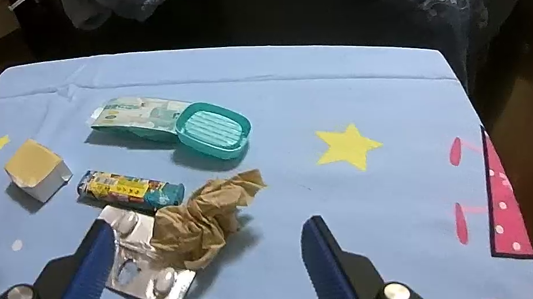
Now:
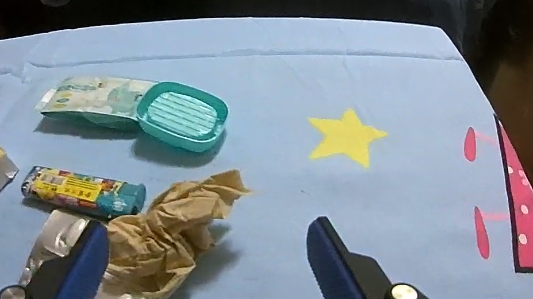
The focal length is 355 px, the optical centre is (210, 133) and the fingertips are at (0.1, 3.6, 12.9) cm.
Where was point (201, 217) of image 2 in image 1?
[231, 204]
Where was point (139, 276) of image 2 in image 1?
[180, 253]
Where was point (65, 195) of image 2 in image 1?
[117, 193]
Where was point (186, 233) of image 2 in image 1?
[218, 218]
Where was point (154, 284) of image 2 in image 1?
[193, 257]
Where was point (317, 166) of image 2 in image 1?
[322, 170]
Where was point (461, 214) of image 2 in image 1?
[443, 209]
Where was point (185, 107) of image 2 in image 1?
[215, 123]
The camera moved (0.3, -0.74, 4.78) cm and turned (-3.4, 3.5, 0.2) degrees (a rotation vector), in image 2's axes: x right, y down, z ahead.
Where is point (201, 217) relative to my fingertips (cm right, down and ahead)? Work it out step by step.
Match in image 1: (231, 204)
Lens distortion: small
Without the rotation = (231, 204) rotated by (3.4, -3.5, -0.2) degrees = (209, 182)
Disparity in y = 182 - 217 = -35 px
Pixels from centre = 182 - 133 = 49 px
Depth = (focal length × move down - pixels from centre × move ahead) / disparity = (355 × (-0.74) - 49 × 4.78) / (-35) = (-262.7 - 234.22) / (-35) = -496.92 / (-35) = 14.2 cm
Right of the camera = (x - centre x) × depth / focal length = (201 - 210) × 14.2 / 355 = -0.4 cm
Down from the camera = (y - centre y) × depth / focal length = (217 - 133) × 14.2 / 355 = 3.4 cm
From the fingertips = (right, down, depth) - fingertips = (-0.4, 3.4, 14.2) - (0.1, 3.6, 12.9) = (-0.5, -0.2, 1.3) cm
Between the fingers? maybe
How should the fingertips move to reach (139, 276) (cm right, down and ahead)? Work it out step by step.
Match in image 1: (180, 253)
Lens distortion: too large to triangulate
Depth ≈ 14.3 cm
Right of the camera ≈ -3.1 cm
Down from the camera ≈ 6.2 cm
From the fingertips = (right, down, depth) - fingertips = (-3.1, 6.2, 14.3) - (0.1, 3.6, 12.9) = (-3.2, 2.6, 1.4) cm
Between the fingers? no
